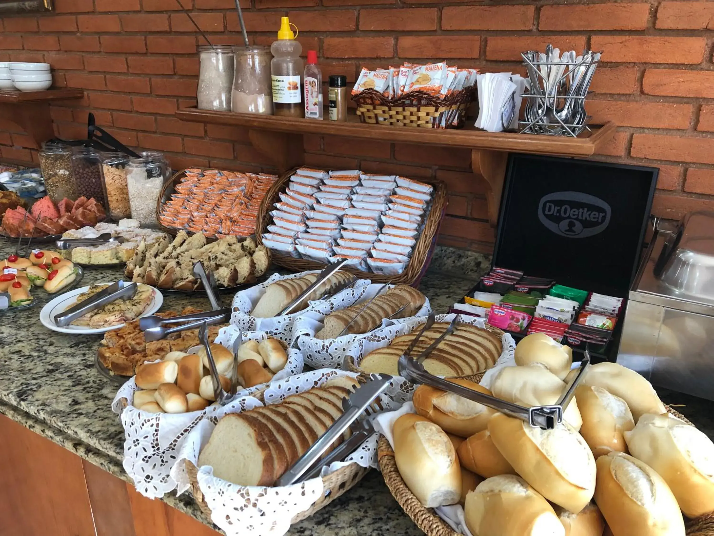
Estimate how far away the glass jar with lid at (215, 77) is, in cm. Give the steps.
Opposite edges: (217, 44), (214, 110)
Real size ≈ 18.5 cm
Size in pixels = √((217 - 214)² + (110 - 44)²) = 66 px
Focal length ≈ 540 px
Depth = focal length · real size / size in pixels = 540 · 18.5 / 66 = 151.4 cm
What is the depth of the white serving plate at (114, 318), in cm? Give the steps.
Opposite edges: (39, 318), (163, 299)
Real size ≈ 31.0 cm
Size in pixels = √((163 - 39)² + (318 - 299)²) = 125 px
Depth = focal length · real size / size in pixels = 540 · 31.0 / 125 = 133.9 cm
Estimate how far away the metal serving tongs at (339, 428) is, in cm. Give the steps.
Opposite edges: (381, 374), (284, 486)
Real size ≈ 20.2 cm
Size in pixels = √((381 - 284)² + (486 - 374)²) = 148 px
Depth = focal length · real size / size in pixels = 540 · 20.2 / 148 = 73.7 cm
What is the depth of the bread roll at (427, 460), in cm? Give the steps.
Opposite edges: (410, 413), (440, 506)
Real size ≈ 12.1 cm
Size in pixels = √((440 - 410)² + (506 - 413)²) = 98 px
Depth = focal length · real size / size in pixels = 540 · 12.1 / 98 = 66.7 cm
